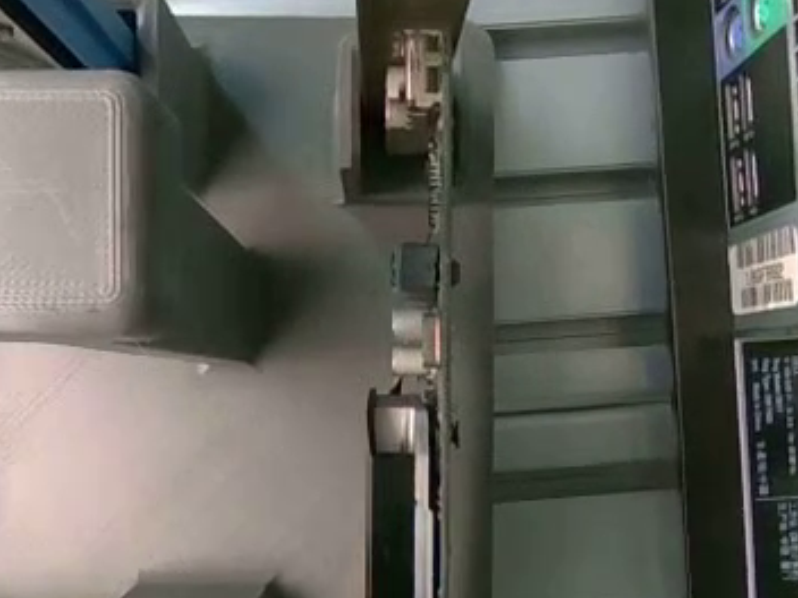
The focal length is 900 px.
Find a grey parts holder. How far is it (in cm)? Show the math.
Location: (51, 223)
Edge pixels: (74, 343), (82, 73)
Span in the image = √((82 − 74)² + (343 − 73)²) = 270 px
True span ≈ 2.9 cm
Distance = focal length × true span ÷ span in the image = 900 × 2.9 ÷ 270 = 9.7 cm
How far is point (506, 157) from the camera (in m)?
0.24
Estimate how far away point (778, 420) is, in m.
0.23
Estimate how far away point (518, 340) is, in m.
0.24
